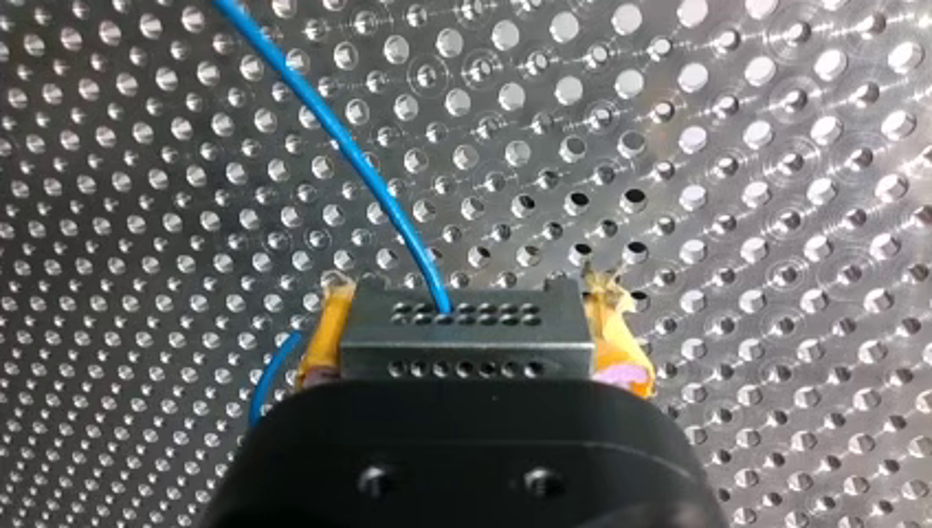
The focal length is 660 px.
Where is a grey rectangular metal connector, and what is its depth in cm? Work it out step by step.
Position in the image: (513, 335)
Edges: (346, 328), (587, 328)
Apparent size = 587 - 346 = 241 px
True size ~ 4.0 cm
Distance = focal length * true size / apparent size = 660 * 4.0 / 241 = 11.0 cm
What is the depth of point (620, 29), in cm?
23.9
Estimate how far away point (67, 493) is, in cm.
43.5
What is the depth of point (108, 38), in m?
0.292
